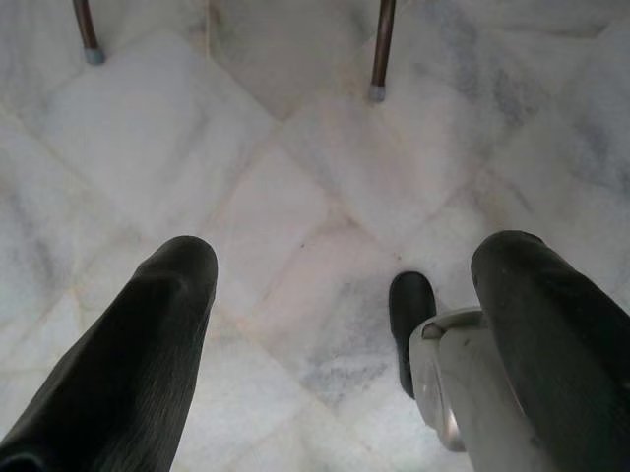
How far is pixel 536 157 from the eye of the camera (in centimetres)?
59.1

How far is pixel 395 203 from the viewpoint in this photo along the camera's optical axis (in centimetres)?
60.0

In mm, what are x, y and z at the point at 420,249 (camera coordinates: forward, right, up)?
(598, 154, -20)

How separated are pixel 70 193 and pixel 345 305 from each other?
0.468 metres

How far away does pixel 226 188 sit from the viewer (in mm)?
614

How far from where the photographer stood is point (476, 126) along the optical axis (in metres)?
0.596

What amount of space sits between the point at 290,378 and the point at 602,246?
0.505m

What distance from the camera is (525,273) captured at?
0.268 feet

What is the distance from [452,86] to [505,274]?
584 millimetres

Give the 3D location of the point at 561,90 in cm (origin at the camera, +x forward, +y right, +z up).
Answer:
(59.2, 36.4, 21.7)

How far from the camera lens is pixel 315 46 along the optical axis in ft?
1.999

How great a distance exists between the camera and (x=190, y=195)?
24.29 inches

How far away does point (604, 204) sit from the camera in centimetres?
58.7

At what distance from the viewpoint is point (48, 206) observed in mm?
631

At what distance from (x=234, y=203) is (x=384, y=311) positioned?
281 millimetres

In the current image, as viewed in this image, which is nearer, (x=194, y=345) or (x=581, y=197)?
(x=194, y=345)

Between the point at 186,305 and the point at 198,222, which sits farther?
the point at 198,222

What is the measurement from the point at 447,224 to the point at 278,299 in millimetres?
279

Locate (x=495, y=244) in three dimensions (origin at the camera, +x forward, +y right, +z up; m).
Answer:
(0.096, 0.043, -0.002)

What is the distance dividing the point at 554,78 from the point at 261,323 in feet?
1.890

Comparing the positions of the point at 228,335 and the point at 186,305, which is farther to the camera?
the point at 228,335
